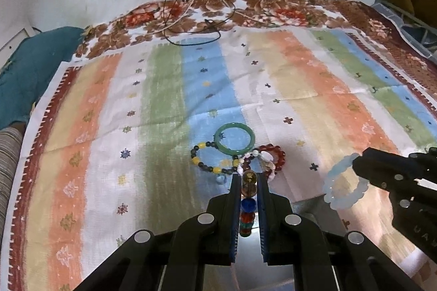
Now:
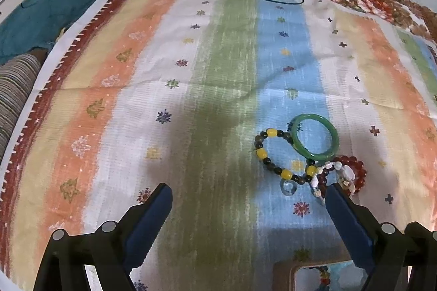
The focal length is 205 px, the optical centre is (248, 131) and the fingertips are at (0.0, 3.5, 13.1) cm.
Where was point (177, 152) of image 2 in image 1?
[139, 175]
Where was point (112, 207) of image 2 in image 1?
[101, 225]
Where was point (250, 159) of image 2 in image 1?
[189, 166]
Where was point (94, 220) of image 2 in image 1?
[89, 238]
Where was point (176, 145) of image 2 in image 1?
[137, 170]
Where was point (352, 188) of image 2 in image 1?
[273, 167]
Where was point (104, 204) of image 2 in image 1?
[95, 225]
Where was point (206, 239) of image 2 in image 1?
[167, 228]
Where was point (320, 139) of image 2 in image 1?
[240, 139]
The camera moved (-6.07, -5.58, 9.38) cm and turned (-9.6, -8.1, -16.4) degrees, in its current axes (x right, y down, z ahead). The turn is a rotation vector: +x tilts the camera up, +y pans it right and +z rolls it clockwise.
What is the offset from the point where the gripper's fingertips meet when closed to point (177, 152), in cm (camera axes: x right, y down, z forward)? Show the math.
Match in image 1: (139, 175)
Lens distortion: noticeable, but triangulation still works here
Without the rotation = (139, 175) rotated by (9.6, 8.1, 16.4) degrees = (172, 113)
Parallax in y = 113 - 152 = -39 px
Pixels from centre = 113 - 131 = -18 px
Depth = (focal length × move down - pixels from centre × move ahead) / parallax = (205 × (-5.58) - (-18) × 9.38) / (-39) = (-1143.9 - (-168.84)) / (-39) = -975.06 / (-39) = 25.0 cm
Right of the camera ≈ -9.0 cm
Down from the camera ≈ 2.8 cm
Offset = (right, down, depth) - fingertips = (-9.0, 2.8, 25.0) - (0.0, 3.5, 13.1) = (-9.0, -0.7, 11.9) cm
Between the fingers? no
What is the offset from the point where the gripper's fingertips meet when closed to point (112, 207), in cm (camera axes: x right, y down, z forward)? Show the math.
Match in image 1: (101, 225)
Lens distortion: noticeable, but triangulation still works here
Without the rotation = (101, 225) rotated by (9.6, 8.1, 16.4) degrees = (133, 145)
Parallax in y = 145 - 207 = -62 px
Pixels from centre = 145 - 131 = 14 px
Depth = (focal length × move down - pixels from centre × move ahead) / parallax = (205 × (-5.58) - 14 × 9.38) / (-62) = (-1143.9 - 131.32) / (-62) = -1275.22 / (-62) = 20.6 cm
Right of the camera ≈ -17.5 cm
Down from the camera ≈ 9.8 cm
Offset = (right, down, depth) - fingertips = (-17.5, 9.8, 20.6) - (0.0, 3.5, 13.1) = (-17.5, 6.3, 7.5) cm
Between the fingers? no
